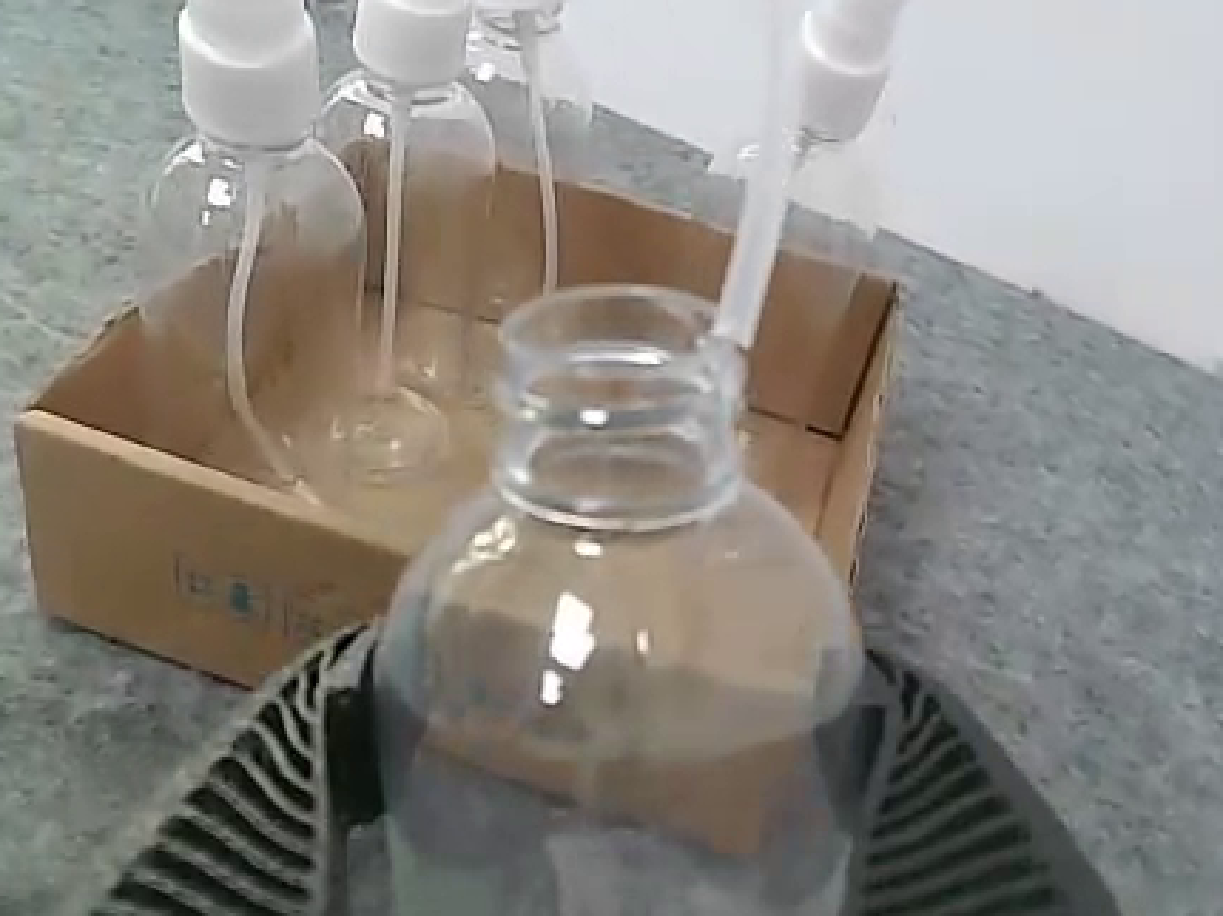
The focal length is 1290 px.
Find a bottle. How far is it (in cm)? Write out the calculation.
Position in the image: (618, 661)
Endpoints: (376, 684), (854, 684)
Size in pixels = 854 - 376 = 478 px
Physical size ≈ 4.4 cm
Distance = focal length × physical size / size in pixels = 1290 × 4.4 / 478 = 11.9 cm
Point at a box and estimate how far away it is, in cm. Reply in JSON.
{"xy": [214, 570], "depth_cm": 23.4}
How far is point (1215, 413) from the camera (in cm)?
38.0
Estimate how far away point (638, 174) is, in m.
0.480
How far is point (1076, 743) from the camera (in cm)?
26.9
